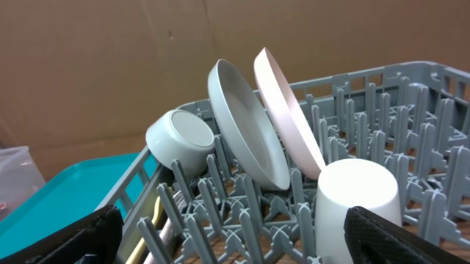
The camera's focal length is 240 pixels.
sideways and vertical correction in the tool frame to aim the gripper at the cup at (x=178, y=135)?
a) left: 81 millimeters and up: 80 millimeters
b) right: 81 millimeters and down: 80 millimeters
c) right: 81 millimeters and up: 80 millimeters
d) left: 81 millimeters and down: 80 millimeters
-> d)
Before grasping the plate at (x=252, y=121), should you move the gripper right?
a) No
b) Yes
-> b)
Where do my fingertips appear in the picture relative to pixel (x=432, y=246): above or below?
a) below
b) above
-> b)
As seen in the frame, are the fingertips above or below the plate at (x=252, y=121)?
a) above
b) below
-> b)
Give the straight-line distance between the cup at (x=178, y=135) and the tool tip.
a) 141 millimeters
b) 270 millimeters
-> b)
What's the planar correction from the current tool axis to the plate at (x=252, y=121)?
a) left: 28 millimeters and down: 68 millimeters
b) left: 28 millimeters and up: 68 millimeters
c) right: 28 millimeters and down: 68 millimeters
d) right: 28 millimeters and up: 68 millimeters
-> c)
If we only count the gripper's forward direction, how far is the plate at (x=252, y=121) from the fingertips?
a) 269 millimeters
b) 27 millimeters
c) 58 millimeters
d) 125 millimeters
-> a)
